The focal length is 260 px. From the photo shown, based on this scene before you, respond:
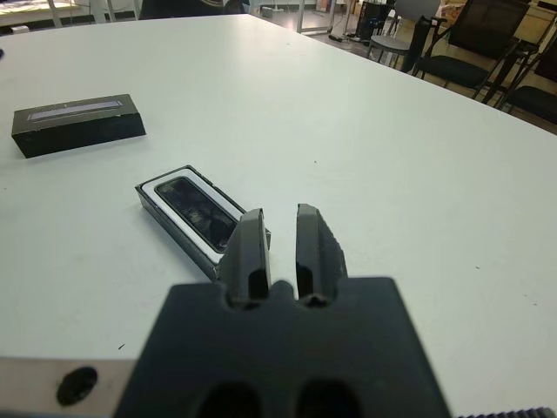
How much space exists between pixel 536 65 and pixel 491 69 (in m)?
0.364

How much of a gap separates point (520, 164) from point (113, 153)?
0.512 m

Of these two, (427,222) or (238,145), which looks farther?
(238,145)

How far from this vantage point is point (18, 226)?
19.4 centimetres

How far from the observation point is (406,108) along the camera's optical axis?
43.8cm

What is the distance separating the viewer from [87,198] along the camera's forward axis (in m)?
0.221

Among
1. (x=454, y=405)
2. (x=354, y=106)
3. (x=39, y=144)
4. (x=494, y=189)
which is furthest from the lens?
(x=354, y=106)

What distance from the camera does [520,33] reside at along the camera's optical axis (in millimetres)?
2053

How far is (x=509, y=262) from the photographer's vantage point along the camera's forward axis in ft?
0.739

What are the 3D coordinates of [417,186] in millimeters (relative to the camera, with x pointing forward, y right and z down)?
(288, 145, -41)

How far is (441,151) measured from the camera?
0.350m

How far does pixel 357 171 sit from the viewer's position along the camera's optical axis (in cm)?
29.6

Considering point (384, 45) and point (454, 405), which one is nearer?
point (454, 405)

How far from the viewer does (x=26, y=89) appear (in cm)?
35.1

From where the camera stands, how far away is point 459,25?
2274 mm

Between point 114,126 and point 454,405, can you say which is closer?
point 454,405

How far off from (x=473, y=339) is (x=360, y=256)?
0.092 meters

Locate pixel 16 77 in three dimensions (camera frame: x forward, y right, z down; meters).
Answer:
(0.378, -0.421, -0.227)

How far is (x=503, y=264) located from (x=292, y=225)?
0.187 meters

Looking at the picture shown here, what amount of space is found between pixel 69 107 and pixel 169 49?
33.8 centimetres

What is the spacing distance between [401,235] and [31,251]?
11.47 inches

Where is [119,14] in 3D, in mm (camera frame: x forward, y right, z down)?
(3201, -2140, -2662)

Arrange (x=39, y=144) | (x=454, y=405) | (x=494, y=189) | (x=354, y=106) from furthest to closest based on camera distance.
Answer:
(x=354, y=106), (x=494, y=189), (x=39, y=144), (x=454, y=405)
